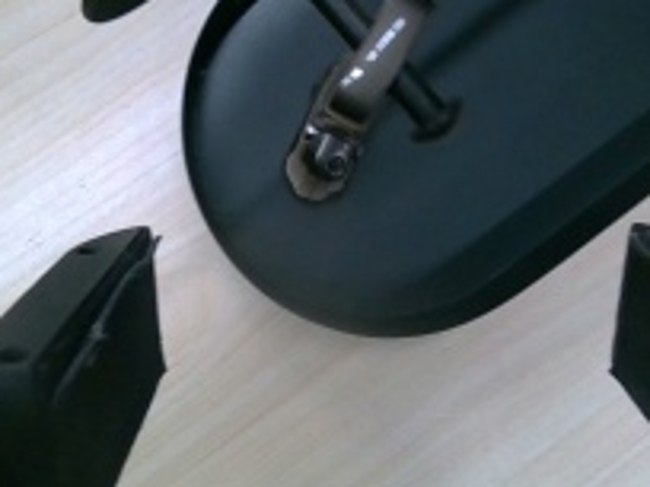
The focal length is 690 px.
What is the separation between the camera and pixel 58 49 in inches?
10.14

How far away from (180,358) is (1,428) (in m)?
0.210

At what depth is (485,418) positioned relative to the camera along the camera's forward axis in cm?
28.8

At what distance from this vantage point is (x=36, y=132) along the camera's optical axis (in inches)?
10.24

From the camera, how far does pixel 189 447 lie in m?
0.279

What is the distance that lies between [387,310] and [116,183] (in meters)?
0.117

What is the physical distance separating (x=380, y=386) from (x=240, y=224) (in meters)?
0.087

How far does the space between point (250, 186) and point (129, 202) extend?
47 mm

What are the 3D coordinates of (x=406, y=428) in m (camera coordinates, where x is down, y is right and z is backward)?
(0.076, 0.033, -0.285)

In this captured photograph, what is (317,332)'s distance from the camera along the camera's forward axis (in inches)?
10.94

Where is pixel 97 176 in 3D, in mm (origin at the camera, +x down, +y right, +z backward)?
(-26, -87, -264)

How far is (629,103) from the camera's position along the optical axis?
0.907ft

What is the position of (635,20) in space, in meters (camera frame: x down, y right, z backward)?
(-0.089, 0.124, -0.272)

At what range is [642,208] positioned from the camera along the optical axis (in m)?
0.283

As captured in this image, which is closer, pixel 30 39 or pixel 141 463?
pixel 30 39

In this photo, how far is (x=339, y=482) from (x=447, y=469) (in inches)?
1.78

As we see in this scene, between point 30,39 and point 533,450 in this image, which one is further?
point 533,450

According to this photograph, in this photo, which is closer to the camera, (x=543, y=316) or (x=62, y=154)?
(x=62, y=154)

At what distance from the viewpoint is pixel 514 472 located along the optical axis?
291 millimetres

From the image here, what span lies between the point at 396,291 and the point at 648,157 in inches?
4.53

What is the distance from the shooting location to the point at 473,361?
0.285 meters
